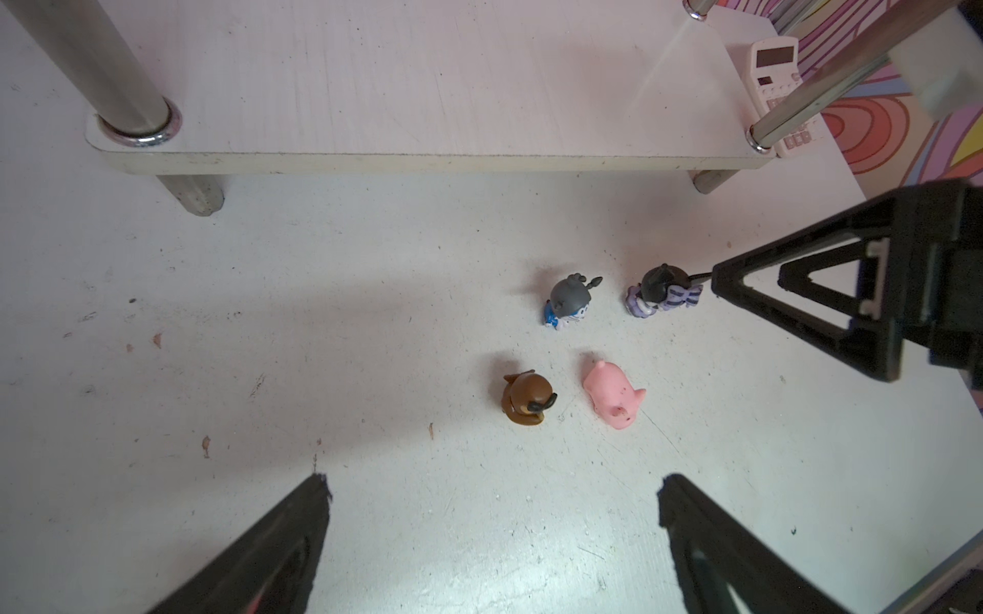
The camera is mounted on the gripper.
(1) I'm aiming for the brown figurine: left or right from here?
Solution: right
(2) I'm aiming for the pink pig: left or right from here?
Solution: right
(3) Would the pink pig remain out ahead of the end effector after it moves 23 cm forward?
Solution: no
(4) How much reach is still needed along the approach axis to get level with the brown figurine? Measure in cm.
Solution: 10.0 cm
